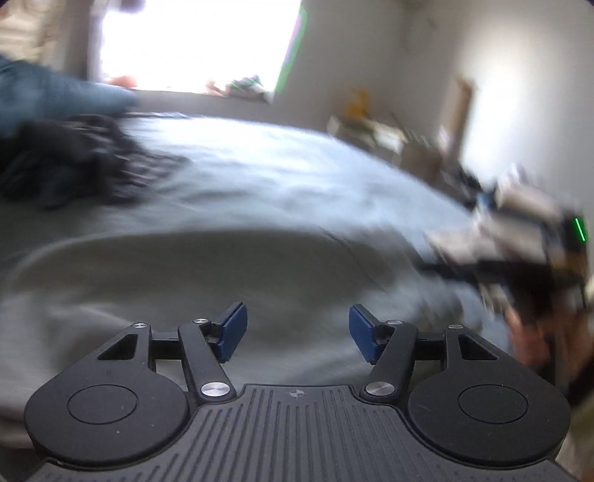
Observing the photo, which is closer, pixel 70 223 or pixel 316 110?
pixel 70 223

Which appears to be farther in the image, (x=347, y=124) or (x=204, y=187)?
(x=347, y=124)

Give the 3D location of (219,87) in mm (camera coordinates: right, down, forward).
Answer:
(-669, -1347, 2048)

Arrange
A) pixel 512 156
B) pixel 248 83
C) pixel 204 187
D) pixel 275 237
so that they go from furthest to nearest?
1. pixel 248 83
2. pixel 512 156
3. pixel 204 187
4. pixel 275 237

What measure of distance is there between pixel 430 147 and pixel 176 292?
212.5 centimetres

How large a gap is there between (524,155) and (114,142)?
6.991 feet

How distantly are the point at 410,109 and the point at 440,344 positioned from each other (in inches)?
102.10

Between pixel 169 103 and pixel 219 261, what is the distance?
6.753 feet

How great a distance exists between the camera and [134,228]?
0.33m

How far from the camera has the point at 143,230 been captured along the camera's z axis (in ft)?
1.10

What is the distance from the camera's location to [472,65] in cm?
154.2

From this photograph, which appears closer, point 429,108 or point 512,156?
point 512,156

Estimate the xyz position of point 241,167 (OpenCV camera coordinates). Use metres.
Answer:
(-0.136, -0.187, 0.648)

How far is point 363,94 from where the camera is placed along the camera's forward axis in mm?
2080

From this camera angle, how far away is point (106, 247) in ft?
0.68

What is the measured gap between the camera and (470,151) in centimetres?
171.7

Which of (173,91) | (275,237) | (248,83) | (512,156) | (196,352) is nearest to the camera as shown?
(196,352)

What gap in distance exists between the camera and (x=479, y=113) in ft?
5.22

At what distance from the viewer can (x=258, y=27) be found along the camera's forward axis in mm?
2046

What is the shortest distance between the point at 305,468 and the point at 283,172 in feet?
2.25

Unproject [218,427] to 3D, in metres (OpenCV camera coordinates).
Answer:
(-0.016, 0.037, 0.047)

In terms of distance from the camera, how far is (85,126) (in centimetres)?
46.4

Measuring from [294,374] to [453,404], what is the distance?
0.17 meters
